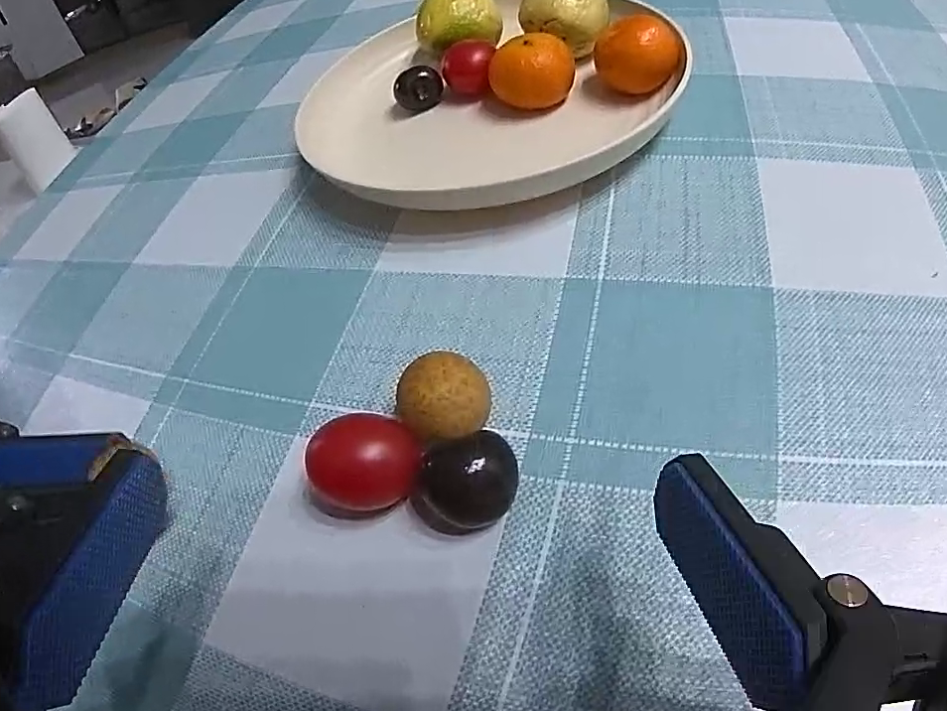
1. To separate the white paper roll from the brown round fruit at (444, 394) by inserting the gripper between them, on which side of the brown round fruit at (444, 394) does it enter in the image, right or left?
left
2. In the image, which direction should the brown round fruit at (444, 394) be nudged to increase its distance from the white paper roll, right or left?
right
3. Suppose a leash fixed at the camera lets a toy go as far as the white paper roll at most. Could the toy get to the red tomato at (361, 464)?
yes
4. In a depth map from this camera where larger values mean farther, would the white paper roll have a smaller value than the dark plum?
no
